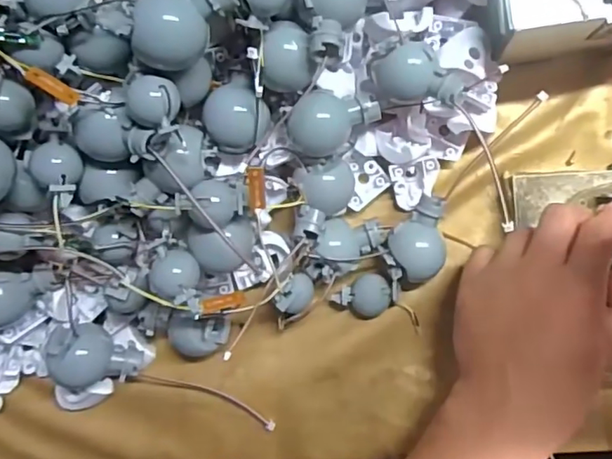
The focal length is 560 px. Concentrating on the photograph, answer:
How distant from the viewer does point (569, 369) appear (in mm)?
257

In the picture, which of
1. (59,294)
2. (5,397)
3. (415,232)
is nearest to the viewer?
(415,232)

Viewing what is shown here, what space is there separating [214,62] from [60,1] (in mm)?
89

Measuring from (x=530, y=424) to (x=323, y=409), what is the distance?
0.463ft

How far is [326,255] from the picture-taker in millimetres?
331

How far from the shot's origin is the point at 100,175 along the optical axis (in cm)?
31.1

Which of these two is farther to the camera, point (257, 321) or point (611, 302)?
point (257, 321)

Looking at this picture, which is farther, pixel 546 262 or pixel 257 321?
pixel 257 321

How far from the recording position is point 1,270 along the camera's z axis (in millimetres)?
336

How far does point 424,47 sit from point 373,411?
0.731 ft

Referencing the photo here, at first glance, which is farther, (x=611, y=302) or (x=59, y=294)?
(x=59, y=294)

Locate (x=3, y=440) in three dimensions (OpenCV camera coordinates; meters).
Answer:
(-0.193, 0.131, 0.399)

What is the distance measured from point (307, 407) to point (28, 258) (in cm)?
19.2

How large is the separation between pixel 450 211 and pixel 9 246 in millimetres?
247

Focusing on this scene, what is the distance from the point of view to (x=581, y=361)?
25.8cm

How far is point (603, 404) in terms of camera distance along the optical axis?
1.117ft

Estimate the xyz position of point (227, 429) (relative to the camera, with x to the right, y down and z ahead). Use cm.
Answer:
(-4.8, 12.2, 37.8)

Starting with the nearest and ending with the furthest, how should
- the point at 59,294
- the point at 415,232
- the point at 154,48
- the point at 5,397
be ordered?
the point at 154,48, the point at 415,232, the point at 59,294, the point at 5,397

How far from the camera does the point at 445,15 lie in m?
0.311

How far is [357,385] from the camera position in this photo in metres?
0.362

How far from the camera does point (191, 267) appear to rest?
30.6cm

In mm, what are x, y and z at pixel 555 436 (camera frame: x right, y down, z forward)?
(114, 92, 263)

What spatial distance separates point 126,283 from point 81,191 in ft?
0.183
